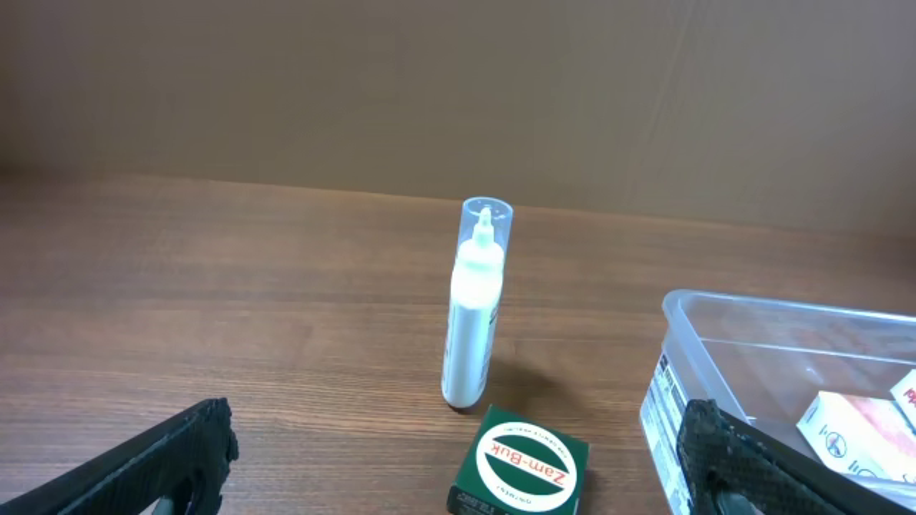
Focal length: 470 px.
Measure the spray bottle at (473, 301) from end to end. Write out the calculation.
True size ~ 14.3 cm
Endpoints: (458, 408), (489, 197)
Size in pixels = sqrt((489 - 458)**2 + (408 - 197)**2) = 213 px
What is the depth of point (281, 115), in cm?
57.3
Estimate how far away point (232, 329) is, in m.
0.366
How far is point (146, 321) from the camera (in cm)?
36.4
